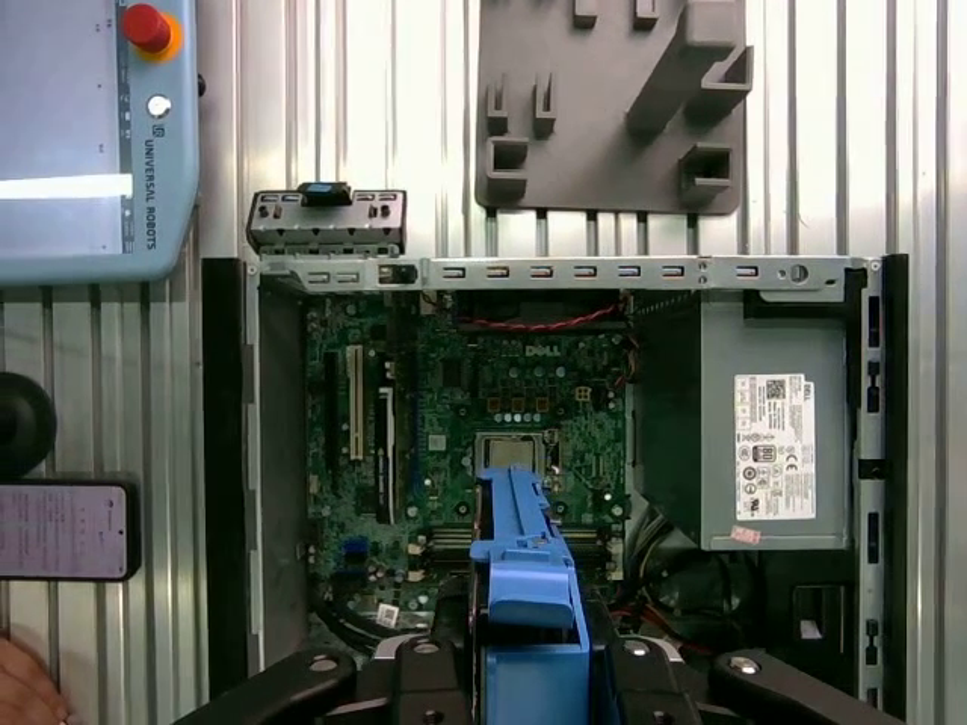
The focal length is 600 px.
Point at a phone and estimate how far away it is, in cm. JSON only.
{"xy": [65, 529], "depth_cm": 46.3}
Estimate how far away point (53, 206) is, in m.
0.44
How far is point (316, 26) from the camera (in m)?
0.47
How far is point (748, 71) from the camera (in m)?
0.42
